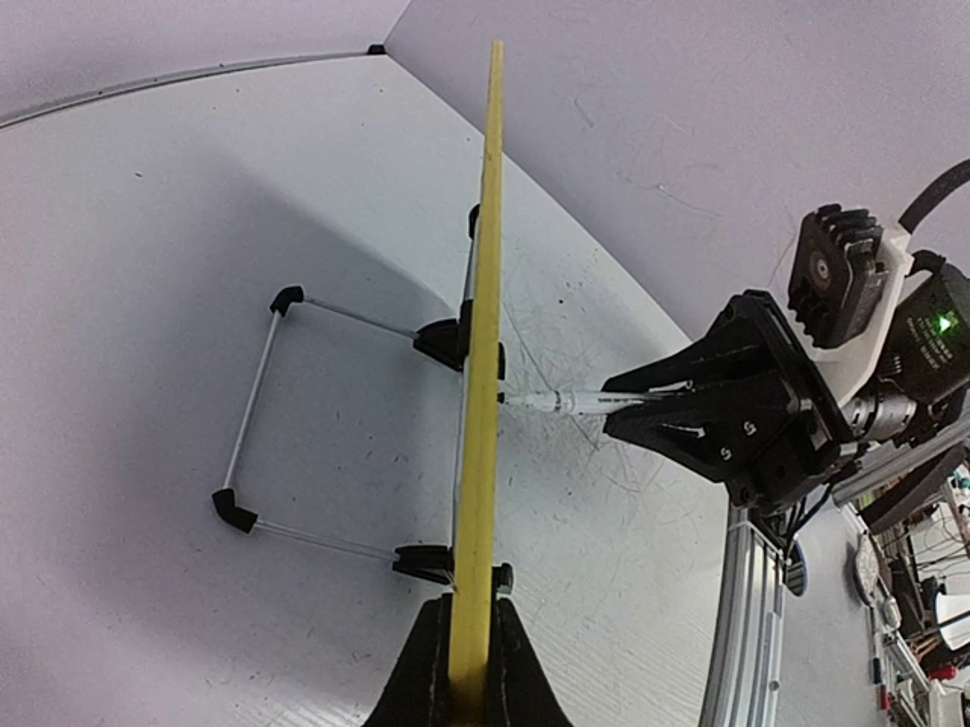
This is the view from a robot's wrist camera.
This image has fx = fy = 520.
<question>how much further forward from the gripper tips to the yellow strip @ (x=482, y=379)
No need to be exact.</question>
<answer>approximately 3 cm</answer>
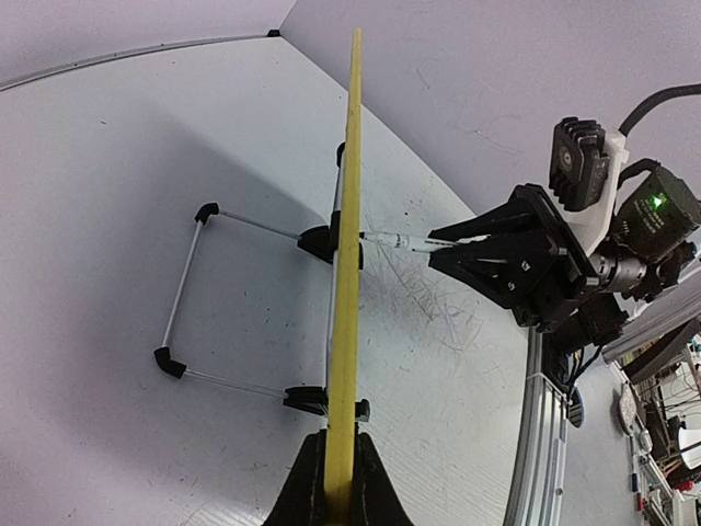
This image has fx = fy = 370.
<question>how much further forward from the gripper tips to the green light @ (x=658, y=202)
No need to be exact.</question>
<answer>approximately 13 cm</answer>
